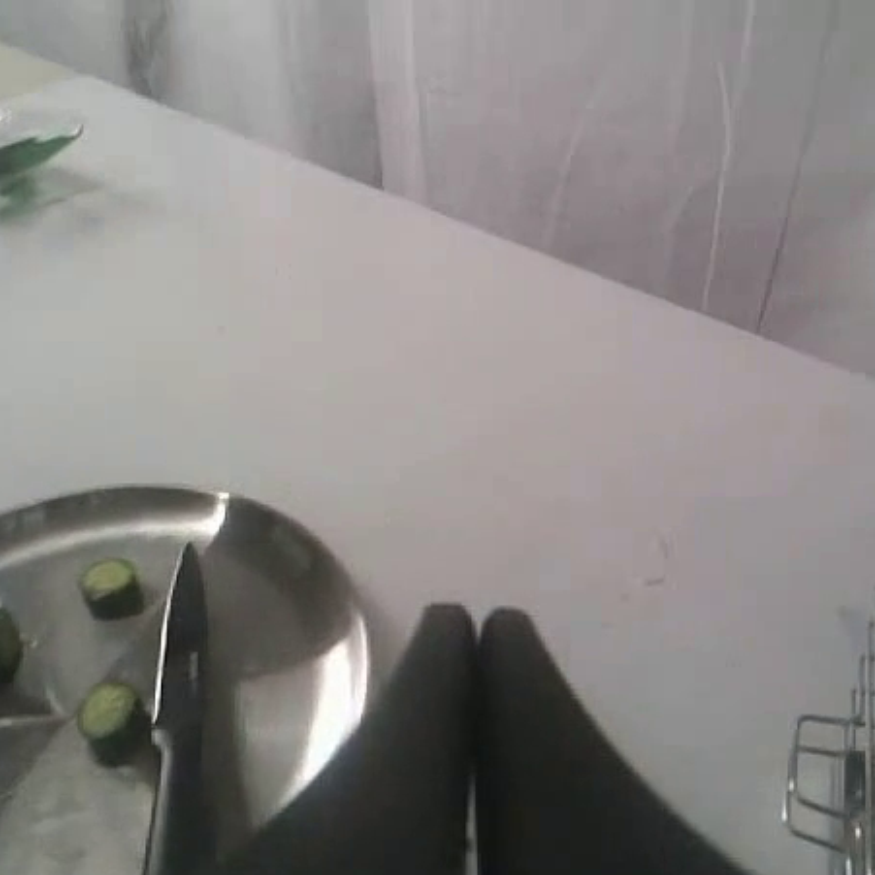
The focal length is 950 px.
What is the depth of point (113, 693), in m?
0.405
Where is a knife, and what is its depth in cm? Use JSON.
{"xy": [181, 833], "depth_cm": 35.9}
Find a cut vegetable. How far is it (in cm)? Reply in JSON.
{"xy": [113, 592], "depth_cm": 44.9}
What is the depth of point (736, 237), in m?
0.707
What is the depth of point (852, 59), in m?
0.596
